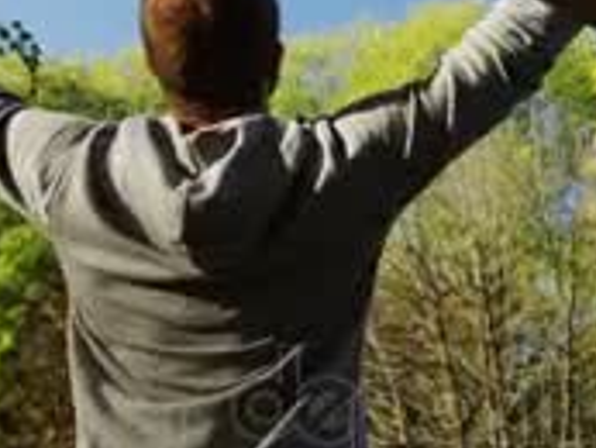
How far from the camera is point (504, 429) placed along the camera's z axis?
25879 millimetres

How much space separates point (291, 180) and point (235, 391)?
330 mm

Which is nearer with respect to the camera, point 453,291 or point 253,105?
point 253,105

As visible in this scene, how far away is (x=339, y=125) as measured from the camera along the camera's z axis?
2542 mm

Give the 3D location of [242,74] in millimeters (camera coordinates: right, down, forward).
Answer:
(-86, -241, 2629)

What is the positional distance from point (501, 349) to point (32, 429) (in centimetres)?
960

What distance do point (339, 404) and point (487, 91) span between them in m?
0.55

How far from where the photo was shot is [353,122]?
254cm

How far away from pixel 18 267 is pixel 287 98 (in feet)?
28.1

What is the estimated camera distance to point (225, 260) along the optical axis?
2.48m

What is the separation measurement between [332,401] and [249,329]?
0.17 meters

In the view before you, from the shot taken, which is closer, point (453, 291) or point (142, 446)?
point (142, 446)

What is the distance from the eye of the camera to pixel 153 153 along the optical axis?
2570mm

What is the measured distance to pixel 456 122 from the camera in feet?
8.32

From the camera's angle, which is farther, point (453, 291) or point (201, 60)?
point (453, 291)

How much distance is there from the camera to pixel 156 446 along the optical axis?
2540 mm

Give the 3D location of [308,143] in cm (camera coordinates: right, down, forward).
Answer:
(2, -13, 251)

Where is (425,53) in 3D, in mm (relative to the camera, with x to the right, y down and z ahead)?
(2780, -3742, 35209)

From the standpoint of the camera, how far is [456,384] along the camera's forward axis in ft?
86.5

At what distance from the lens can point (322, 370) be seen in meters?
2.51

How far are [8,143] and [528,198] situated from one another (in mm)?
24766
